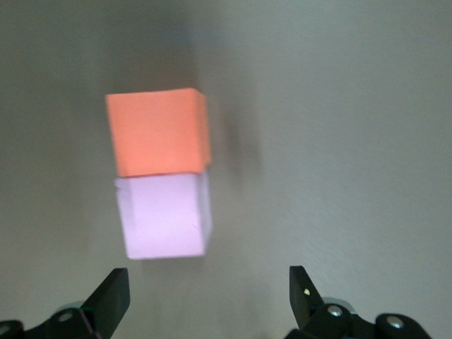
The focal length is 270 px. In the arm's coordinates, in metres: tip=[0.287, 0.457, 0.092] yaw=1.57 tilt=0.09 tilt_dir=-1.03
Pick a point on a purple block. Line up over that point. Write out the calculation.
Purple block: pixel (164, 208)
Where the gripper would land: (223, 217)
Error right in the image ≈ -0.038 m
Error up in the image ≈ 0.027 m
Image right, in the arm's axes = (cos(yaw), sin(yaw)) = (cos(1.57), sin(1.57)) = (0.001, 1.000)
Image up, in the arm's axes = (-sin(yaw), cos(yaw)) = (-1.000, 0.001)
Move = error right × image right + error up × image up = -0.038 × (0.001, 1.000) + 0.027 × (-1.000, 0.001) = (-0.027, -0.038) m
Target = tip + move = (0.287, 0.457) + (-0.027, -0.038) = (0.260, 0.419) m
Length of the move = √((-0.027)² + (-0.038)²) = 0.047 m
Lined up to begin with (within 0.02 m)? 0.047 ≥ 0.02, so no
